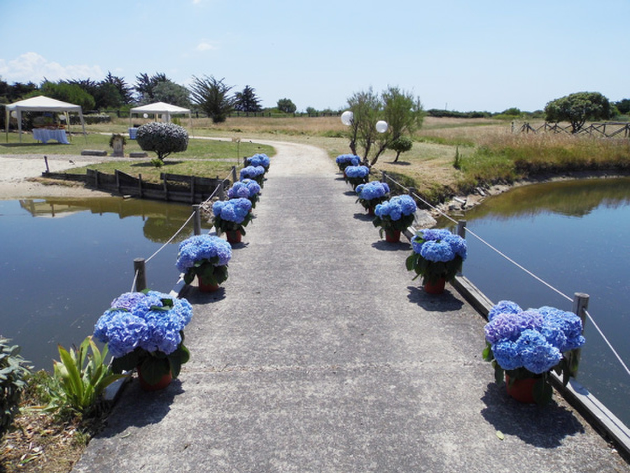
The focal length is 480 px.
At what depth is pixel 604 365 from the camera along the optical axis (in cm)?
800

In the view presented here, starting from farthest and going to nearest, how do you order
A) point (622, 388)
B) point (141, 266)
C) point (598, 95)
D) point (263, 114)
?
1. point (263, 114)
2. point (598, 95)
3. point (622, 388)
4. point (141, 266)

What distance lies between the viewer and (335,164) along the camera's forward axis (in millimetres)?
23844

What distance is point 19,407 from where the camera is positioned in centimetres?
414

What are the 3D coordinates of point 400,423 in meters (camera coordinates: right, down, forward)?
(0.76, 1.66, 4.27)

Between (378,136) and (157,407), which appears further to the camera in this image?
(378,136)

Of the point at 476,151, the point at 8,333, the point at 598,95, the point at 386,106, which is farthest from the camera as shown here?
the point at 598,95

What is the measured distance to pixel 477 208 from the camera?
2223 cm

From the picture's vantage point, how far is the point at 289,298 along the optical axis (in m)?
7.15

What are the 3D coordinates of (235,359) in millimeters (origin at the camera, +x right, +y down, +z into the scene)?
(-891, 1369, 5379)

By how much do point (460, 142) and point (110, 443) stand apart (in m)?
35.0

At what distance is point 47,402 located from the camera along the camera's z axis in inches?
188

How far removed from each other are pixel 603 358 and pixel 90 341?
26.2 ft

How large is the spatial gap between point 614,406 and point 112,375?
685 centimetres

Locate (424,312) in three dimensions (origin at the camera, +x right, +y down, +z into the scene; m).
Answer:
(1.51, 1.05, 6.62)

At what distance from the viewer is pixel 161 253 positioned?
1446 cm

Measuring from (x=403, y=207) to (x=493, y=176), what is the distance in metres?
18.9

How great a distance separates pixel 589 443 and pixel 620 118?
224ft

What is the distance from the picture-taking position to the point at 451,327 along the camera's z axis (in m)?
6.15

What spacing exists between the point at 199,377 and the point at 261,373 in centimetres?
64

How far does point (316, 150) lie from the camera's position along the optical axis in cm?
3031

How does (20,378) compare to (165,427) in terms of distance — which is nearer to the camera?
(20,378)

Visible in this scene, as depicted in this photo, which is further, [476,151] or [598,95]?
[598,95]
